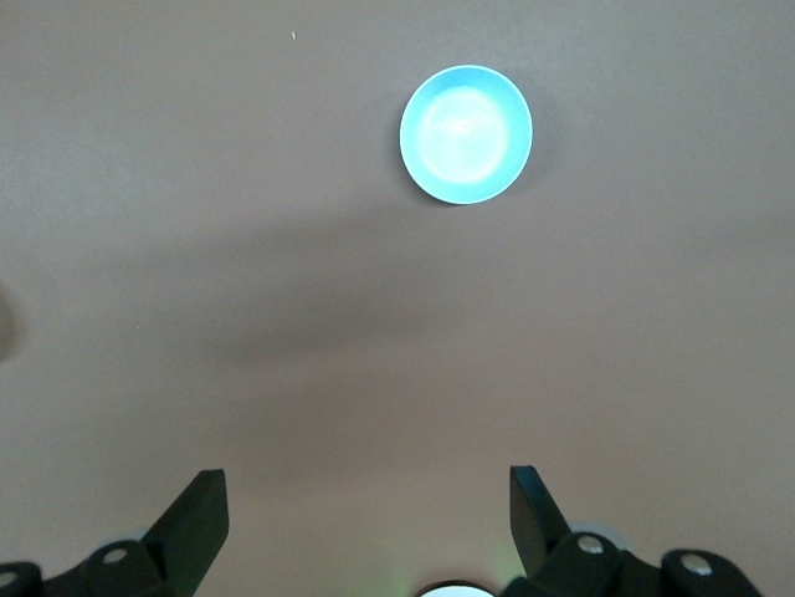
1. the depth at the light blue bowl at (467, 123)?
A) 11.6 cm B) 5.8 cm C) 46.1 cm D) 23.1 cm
C
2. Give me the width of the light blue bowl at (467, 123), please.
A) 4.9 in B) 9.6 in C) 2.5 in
A
